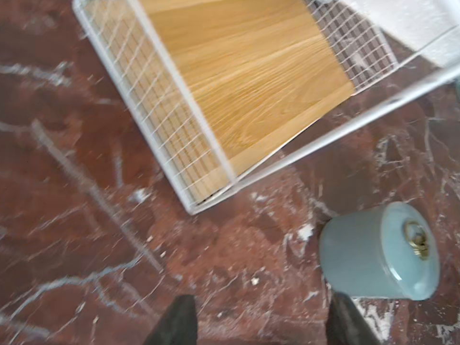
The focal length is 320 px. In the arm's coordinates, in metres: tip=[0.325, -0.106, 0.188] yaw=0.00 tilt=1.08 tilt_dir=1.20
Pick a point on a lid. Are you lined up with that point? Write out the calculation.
Lid: at (415, 271)
Going straight down, the gripper lands at: (120, 312)
Offset right in the picture: about 0.219 m
Offset up in the picture: about 0.029 m
Picture right, in the arm's axes = (cos(yaw), sin(yaw)) = (cos(0.00), sin(0.00)) = (1.000, 0.000)
Picture up, in the arm's axes = (-sin(yaw), cos(yaw)) = (0.000, 1.000)
Move = offset right * picture right + offset up * picture up = 0.219 * (1.000, 0.000) + 0.029 * (0.000, 1.000) = (0.219, 0.029) m
New position = tip + move = (0.325, -0.106) + (0.219, 0.029) = (0.544, -0.077) m
Distance to move = sqrt(0.219^2 + 0.029^2) = 0.221 m
Lined up (within 0.02 m)? 0.221 >= 0.02, so no
